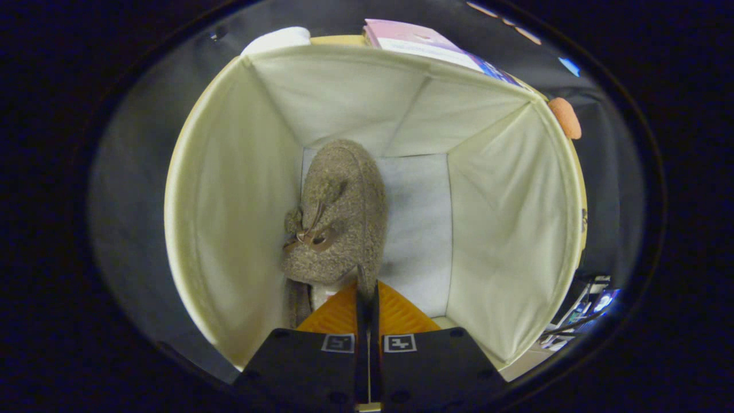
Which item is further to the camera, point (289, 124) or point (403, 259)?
point (403, 259)

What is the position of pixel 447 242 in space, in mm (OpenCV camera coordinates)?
(91, 40, 214)

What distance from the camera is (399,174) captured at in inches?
8.27

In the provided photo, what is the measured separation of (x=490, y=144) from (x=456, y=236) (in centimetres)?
12.5

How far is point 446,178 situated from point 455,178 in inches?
0.65

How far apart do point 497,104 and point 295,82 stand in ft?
0.45

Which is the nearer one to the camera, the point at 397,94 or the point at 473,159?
the point at 397,94

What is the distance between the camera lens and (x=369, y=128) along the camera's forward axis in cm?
14.7

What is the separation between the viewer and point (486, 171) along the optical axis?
15.0cm

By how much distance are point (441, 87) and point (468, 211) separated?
146 millimetres

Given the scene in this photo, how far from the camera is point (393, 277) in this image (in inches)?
8.12

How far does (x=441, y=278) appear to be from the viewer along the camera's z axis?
0.695 feet

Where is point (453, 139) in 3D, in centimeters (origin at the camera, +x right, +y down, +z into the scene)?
(8.1, -8.5, 16.2)

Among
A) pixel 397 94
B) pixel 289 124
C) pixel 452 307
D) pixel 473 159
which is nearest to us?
pixel 397 94

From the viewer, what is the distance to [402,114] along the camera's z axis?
120mm

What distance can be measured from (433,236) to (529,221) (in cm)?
11.8

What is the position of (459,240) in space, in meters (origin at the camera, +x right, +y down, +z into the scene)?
(0.102, 0.036, 0.201)

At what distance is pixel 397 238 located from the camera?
208 mm

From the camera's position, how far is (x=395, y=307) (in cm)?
10.1

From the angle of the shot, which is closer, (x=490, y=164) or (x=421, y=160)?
(x=490, y=164)

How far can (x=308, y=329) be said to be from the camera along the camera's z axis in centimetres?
7.5

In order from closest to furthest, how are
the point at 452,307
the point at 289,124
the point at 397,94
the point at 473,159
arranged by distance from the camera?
the point at 397,94 < the point at 289,124 < the point at 473,159 < the point at 452,307

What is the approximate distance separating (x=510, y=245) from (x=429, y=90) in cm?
14.9
